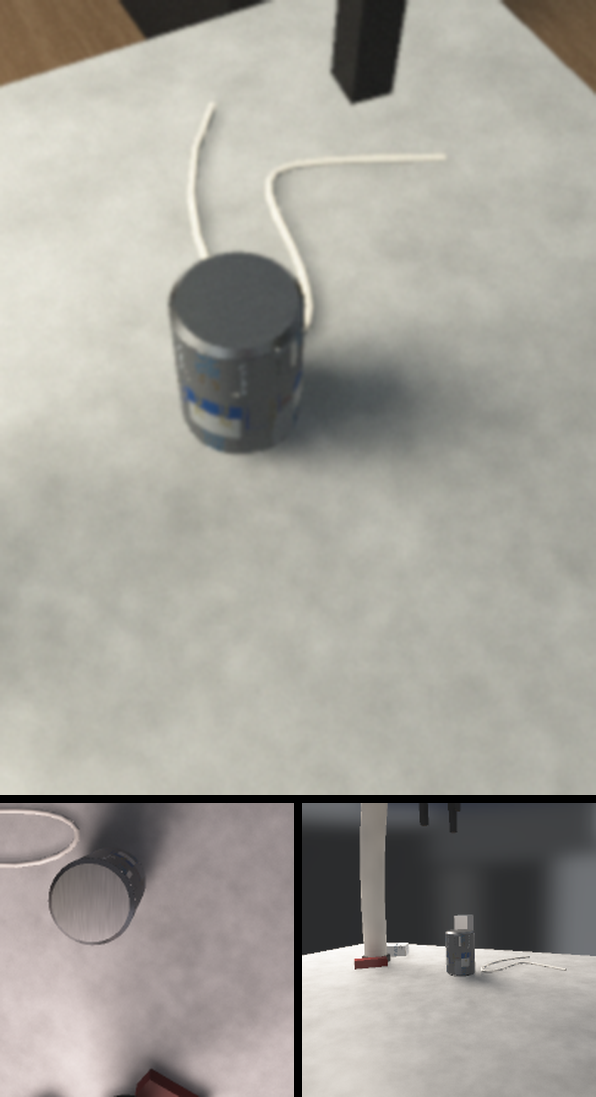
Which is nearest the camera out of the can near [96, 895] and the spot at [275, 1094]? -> the can near [96, 895]
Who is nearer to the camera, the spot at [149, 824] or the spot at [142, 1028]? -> the spot at [149, 824]
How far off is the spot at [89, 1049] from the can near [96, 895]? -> 9.7 inches
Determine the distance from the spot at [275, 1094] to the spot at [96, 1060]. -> 9.4 inches
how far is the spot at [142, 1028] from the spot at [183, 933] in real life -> 5.0 inches
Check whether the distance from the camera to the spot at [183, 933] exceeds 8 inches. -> yes
